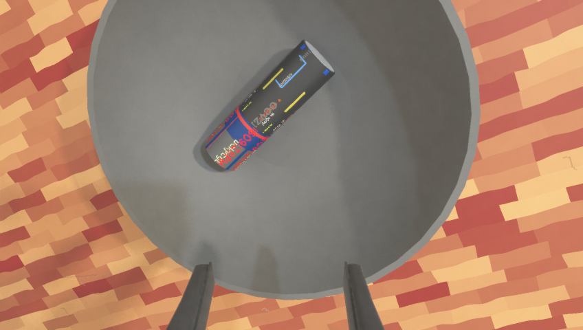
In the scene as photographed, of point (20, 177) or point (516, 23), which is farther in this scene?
point (20, 177)

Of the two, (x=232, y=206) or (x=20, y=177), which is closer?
(x=232, y=206)

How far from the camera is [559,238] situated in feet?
0.649

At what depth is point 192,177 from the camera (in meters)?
0.207

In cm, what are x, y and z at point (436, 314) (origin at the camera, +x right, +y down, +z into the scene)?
(8.2, 8.4, 22.3)

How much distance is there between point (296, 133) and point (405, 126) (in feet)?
0.179

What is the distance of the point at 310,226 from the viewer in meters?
0.202

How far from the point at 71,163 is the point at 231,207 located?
110 mm

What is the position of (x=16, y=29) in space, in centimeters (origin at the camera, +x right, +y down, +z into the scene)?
(-15.5, -7.6, 22.3)

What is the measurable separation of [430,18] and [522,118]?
0.076 m

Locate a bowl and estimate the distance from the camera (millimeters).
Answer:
(317, 168), 207 millimeters

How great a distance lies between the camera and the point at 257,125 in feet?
0.603

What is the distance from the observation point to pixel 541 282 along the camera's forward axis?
20.6 centimetres

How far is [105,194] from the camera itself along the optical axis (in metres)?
0.243

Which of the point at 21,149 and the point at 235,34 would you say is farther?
the point at 21,149

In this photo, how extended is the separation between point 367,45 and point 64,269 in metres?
0.242

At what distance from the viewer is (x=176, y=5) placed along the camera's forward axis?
17.4cm

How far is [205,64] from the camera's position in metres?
0.198

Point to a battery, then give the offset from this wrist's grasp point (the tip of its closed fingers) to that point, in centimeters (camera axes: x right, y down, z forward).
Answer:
(269, 106), offset (-0.6, -5.8, 6.4)
